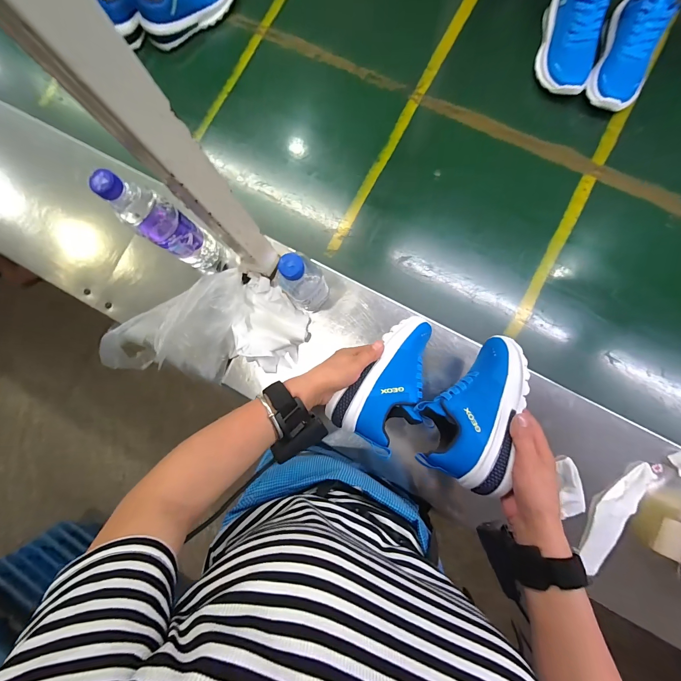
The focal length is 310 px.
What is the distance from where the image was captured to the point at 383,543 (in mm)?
302

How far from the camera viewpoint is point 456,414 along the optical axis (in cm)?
37.5

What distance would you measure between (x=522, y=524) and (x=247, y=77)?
2.785 ft

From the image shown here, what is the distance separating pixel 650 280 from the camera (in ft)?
1.907

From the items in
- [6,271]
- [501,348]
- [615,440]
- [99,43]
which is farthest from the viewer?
[6,271]

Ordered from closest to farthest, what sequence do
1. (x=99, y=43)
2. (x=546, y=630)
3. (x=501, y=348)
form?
(x=99, y=43) < (x=546, y=630) < (x=501, y=348)

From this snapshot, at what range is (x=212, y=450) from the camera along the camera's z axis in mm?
290

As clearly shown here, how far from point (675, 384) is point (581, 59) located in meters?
0.582

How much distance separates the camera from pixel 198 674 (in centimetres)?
14.5

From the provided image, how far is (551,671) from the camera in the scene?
0.893 ft

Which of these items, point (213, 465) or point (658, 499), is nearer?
point (213, 465)

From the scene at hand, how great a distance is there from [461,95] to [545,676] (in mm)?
1198

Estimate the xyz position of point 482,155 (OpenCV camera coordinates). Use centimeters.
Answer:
(42.7, -55.6, 95.3)

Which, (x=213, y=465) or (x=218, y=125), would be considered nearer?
(x=213, y=465)

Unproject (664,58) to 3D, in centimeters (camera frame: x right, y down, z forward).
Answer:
(82.1, -71.5, 81.4)

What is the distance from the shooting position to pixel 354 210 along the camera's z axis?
0.577m

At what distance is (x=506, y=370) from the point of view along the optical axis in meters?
0.391

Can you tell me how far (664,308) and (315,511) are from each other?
0.693m

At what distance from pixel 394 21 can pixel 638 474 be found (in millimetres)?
1155

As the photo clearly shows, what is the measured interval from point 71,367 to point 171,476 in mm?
1319

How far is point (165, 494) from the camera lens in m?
0.261

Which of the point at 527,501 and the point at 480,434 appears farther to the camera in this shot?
the point at 480,434

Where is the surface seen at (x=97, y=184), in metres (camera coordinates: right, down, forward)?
(-0.267, -0.171, 0.342)
